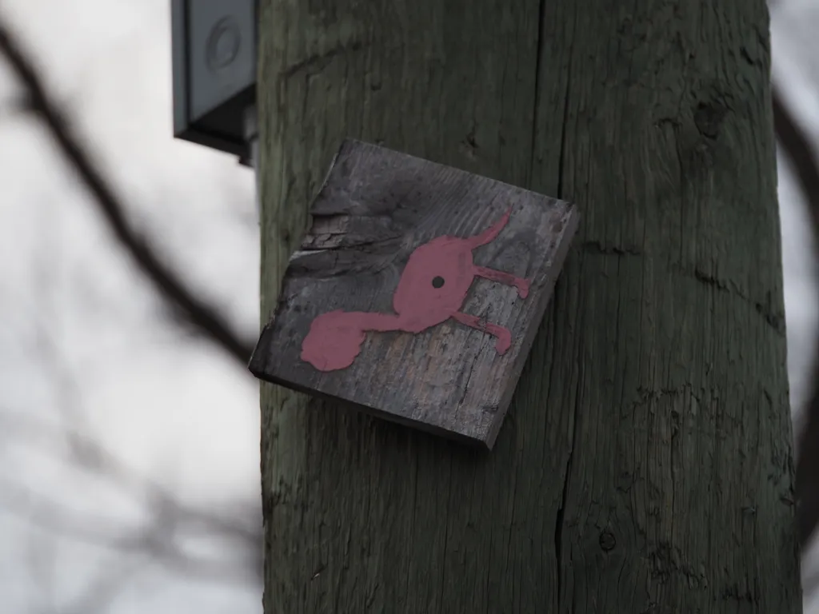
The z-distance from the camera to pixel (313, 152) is 71.4 centimetres.
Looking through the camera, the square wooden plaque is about 66.6 centimetres away.
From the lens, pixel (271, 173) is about 73.1 centimetres away.
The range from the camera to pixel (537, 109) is 70.4 centimetres.
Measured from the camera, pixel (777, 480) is 70.3 centimetres away.
